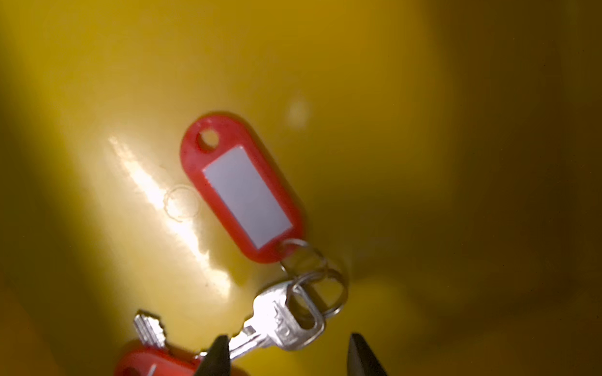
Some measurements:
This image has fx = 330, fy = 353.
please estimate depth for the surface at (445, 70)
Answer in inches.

4.3 inches

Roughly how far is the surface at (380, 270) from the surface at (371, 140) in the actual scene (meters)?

0.047 meters

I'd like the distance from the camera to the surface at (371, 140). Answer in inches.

4.4 inches

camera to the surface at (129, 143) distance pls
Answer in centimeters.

9.8 centimeters

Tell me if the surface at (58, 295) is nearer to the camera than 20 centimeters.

yes

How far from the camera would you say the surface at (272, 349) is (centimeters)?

12.5 centimeters

